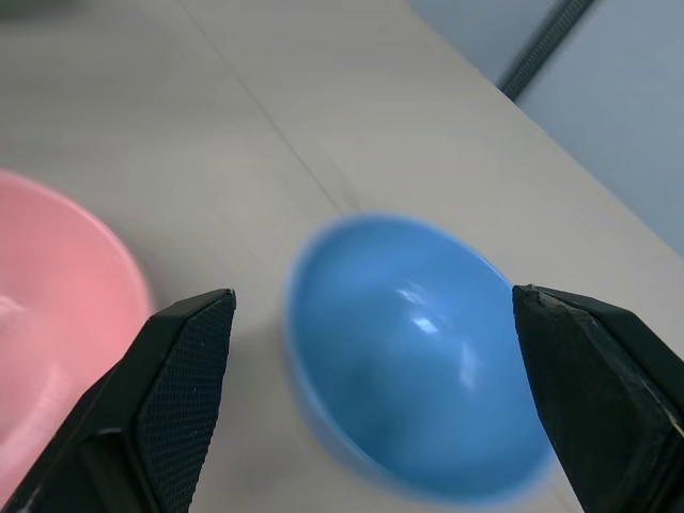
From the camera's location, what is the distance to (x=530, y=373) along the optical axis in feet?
0.305

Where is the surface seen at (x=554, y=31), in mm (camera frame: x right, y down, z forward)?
(348, -360, 668)

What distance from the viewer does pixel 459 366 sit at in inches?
9.16

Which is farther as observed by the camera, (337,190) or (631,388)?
(337,190)

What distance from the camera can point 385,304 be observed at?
24.1 cm

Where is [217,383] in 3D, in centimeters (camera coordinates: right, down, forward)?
(-2.6, 2.7, 9.0)

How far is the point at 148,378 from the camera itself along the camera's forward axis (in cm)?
6.2

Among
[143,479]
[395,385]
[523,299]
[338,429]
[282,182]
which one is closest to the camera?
[143,479]

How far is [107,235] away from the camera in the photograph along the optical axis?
6.19 inches

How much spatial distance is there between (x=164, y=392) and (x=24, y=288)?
0.159m

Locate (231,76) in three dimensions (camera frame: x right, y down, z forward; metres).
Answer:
(-0.088, -0.151, 0.352)

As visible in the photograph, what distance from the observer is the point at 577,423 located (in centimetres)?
7.1

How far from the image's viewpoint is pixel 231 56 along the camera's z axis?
368 millimetres

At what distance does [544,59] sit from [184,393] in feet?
2.610

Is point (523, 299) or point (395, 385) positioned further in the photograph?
point (395, 385)

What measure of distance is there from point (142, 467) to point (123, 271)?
114 millimetres

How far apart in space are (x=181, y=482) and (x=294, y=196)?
0.239m

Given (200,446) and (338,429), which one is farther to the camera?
(338,429)

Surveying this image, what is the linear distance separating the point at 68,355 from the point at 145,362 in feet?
0.456

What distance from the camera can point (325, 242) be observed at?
0.209 meters

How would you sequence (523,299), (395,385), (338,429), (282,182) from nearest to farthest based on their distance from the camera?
(523,299)
(338,429)
(395,385)
(282,182)

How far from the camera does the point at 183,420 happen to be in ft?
0.231
